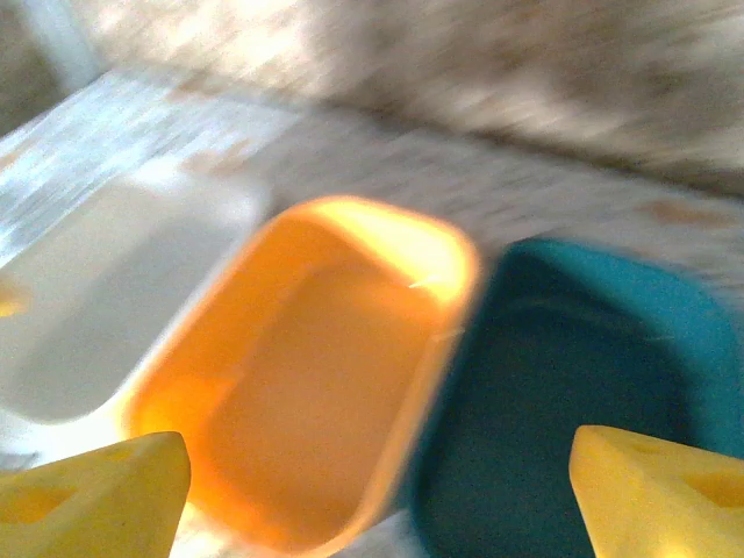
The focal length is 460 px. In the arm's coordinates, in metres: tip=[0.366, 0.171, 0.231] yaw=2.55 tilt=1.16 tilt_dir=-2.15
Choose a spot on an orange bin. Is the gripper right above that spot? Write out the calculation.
Orange bin: pixel (295, 383)
Spot straight below the gripper: below the picture
Offset right in the picture ≈ -0.069 m
Offset up in the picture ≈ 0.131 m
Picture right, in the arm's axes = (cos(yaw), sin(yaw)) = (cos(2.55), sin(2.55)) = (-0.830, 0.558)
Picture up, in the arm's axes = (-sin(yaw), cos(yaw)) = (-0.558, -0.830)
Move = offset right × picture right + offset up × picture up = -0.069 × (-0.830, 0.558) + 0.131 × (-0.558, -0.830) = (-0.016, -0.147) m
Goal = tip + move = (0.366, 0.171) + (-0.016, -0.147) = (0.350, 0.024) m
Length of the move = √((-0.016)² + (-0.147)²) = 0.148 m
Lined up (within 0.02 m)? 0.148 ≥ 0.02, so no
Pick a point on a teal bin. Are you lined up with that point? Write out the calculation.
Teal bin: pixel (585, 336)
Spot straight below the gripper: below the picture
Offset right in the picture ≈ 0.153 m
Offset up in the picture ≈ 0.159 m
Picture right, in the arm's axes = (cos(yaw), sin(yaw)) = (cos(2.55), sin(2.55)) = (-0.830, 0.558)
Picture up, in the arm's axes = (-sin(yaw), cos(yaw)) = (-0.558, -0.830)
Move = offset right × picture right + offset up × picture up = 0.153 × (-0.830, 0.558) + 0.159 × (-0.558, -0.830) = (-0.216, -0.047) m
Goal = tip + move = (0.366, 0.171) + (-0.216, -0.047) = (0.150, 0.124) m
Length of the move = √((-0.216)² + (-0.047)²) = 0.221 m
Lined up (within 0.02 m)? 0.221 ≥ 0.02, so no
